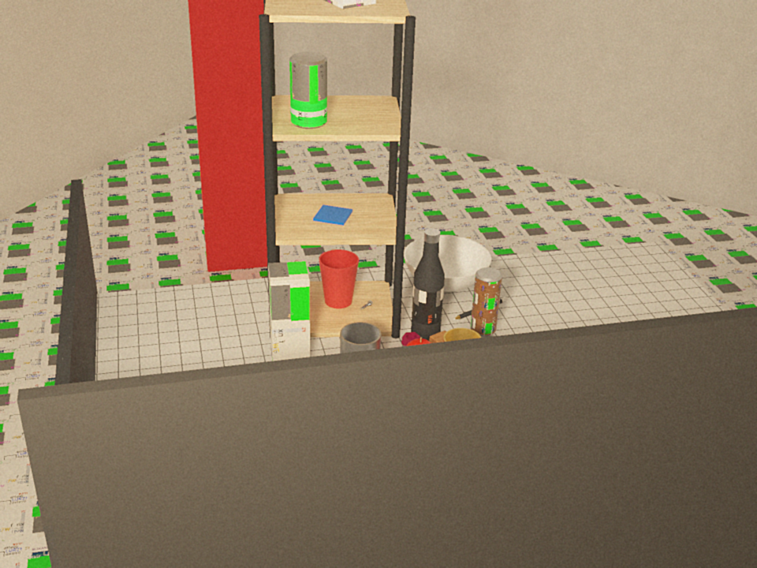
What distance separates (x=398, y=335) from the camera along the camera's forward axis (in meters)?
1.928

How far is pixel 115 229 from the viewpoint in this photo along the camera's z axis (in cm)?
424.5

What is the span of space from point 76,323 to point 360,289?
2.286 ft

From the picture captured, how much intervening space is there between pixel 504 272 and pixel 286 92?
11.512ft

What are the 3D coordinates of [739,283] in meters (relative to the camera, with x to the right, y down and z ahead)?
(1.490, -0.002, 4.003)

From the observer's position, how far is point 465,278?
2020 mm

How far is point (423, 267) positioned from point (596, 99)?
3.061 meters

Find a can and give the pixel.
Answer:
[308, 90]

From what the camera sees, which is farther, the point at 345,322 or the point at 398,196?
the point at 345,322

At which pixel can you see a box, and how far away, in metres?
[289,310], 1.762 metres

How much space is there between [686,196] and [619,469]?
3.610 meters

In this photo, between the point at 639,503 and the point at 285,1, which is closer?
the point at 639,503

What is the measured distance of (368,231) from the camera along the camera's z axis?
6.056 feet

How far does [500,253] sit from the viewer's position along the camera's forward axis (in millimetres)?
4160

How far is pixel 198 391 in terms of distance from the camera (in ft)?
3.525

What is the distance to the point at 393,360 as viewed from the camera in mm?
1115

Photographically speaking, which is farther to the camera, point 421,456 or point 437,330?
point 437,330

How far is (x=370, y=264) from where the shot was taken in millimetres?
4046

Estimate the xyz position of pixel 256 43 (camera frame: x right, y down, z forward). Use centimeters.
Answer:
(-44.2, -87.1, 351.3)
